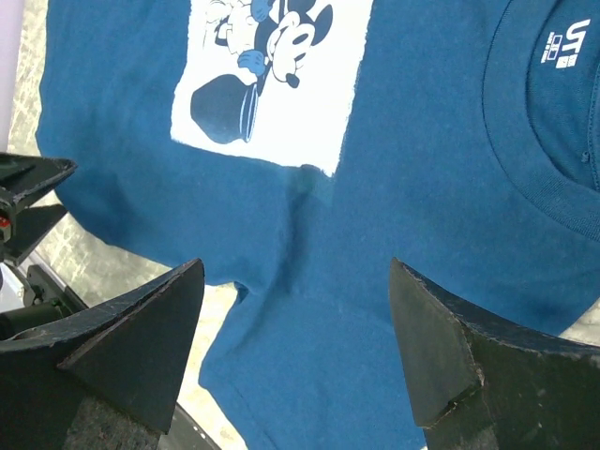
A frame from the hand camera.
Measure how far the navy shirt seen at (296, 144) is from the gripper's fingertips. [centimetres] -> 15.1
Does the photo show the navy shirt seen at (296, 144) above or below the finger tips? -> above
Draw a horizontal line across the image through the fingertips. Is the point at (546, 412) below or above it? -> below
